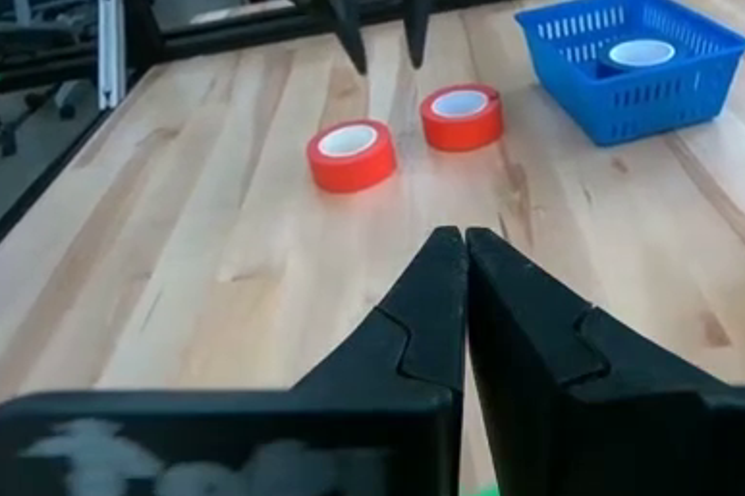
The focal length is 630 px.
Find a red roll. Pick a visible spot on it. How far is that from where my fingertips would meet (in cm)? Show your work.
Where the fingertips would meet: pixel (477, 264), depth ~ 10.9 cm
Red roll: pixel (464, 116), depth ~ 45.1 cm
Ahead = object depth - fingertip depth = 45.1 - 10.9 = 34.2 cm
Right of the fingertips ~ 2.3 cm
Down from the fingertips ~ -4.7 cm
Total distance = sqrt(ahead**2 + right**2 + down**2) = sqrt(34.2**2 + 2.3**2 + (-4.7)**2) = 34.6 cm
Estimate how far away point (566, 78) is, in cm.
45.9
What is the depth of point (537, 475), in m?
0.070
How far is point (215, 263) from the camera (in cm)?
39.6
